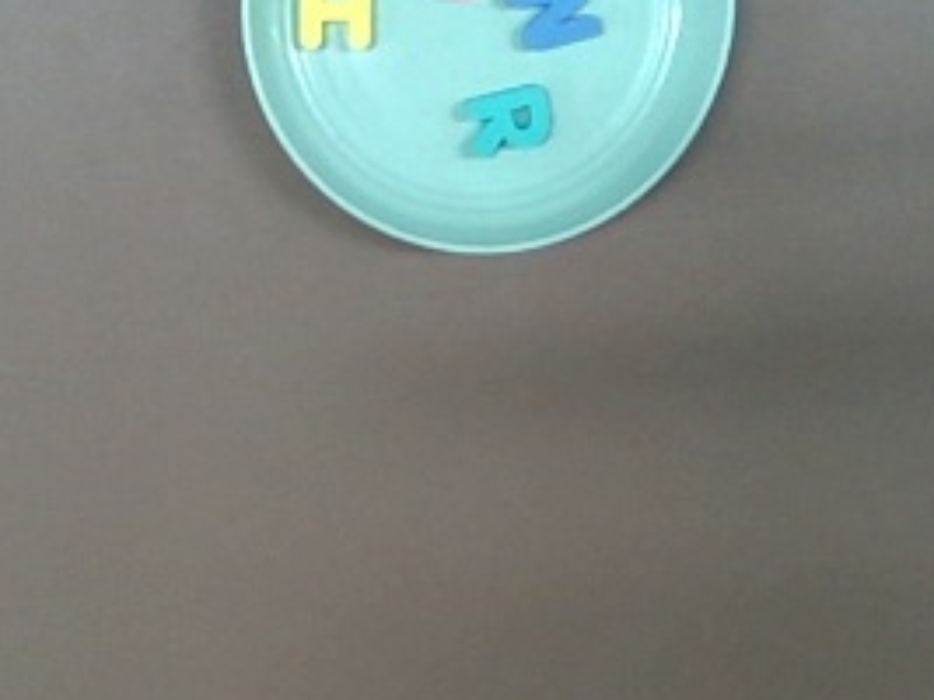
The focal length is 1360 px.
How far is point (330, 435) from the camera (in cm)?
61.0
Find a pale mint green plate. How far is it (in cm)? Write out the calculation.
Position in the image: (460, 138)
Edge pixels: (243, 1), (732, 1)
Size in the image = 732 - 243 = 489 px
Real size ≈ 19.9 cm
Distance = focal length * real size / size in the image = 1360 * 19.9 / 489 = 55.3 cm
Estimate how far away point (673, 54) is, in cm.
56.2
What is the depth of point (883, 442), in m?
0.610
